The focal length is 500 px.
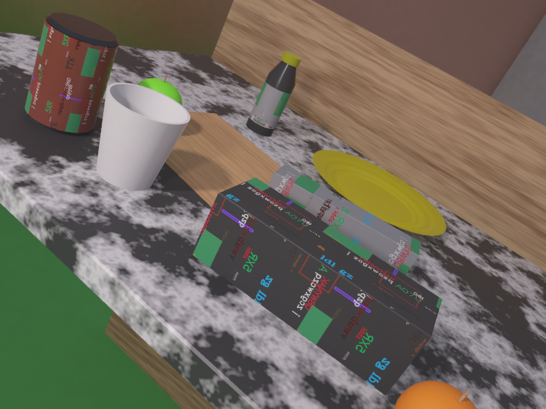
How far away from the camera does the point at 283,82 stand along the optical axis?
778 millimetres

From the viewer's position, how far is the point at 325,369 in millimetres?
402

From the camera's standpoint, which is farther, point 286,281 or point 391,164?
point 391,164

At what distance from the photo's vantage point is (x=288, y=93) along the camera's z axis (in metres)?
0.79

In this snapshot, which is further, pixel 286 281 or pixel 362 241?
pixel 362 241

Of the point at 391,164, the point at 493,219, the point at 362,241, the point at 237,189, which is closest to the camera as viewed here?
the point at 237,189

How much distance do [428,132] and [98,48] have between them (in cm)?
64.6

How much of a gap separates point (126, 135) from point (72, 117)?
0.11 meters

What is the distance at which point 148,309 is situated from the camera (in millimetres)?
375

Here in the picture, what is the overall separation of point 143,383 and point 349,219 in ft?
3.58

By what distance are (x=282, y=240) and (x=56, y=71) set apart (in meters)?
0.29

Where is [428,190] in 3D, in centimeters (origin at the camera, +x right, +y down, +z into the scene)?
(30.2, -2.7, 96.3)

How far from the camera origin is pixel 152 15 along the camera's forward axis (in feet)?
8.66

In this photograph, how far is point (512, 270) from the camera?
0.79 m

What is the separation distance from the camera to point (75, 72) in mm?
505

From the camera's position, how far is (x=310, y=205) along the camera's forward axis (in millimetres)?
600

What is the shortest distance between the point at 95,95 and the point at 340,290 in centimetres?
33.6

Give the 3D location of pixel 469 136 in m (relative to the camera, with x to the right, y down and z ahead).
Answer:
(0.359, -0.124, 0.909)

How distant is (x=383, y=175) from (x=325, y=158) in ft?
0.41

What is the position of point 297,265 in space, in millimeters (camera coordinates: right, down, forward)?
(20, 50, 410)

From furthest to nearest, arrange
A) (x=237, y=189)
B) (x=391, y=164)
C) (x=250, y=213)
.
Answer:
(x=391, y=164) > (x=237, y=189) > (x=250, y=213)

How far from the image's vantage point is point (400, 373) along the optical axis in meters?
0.39
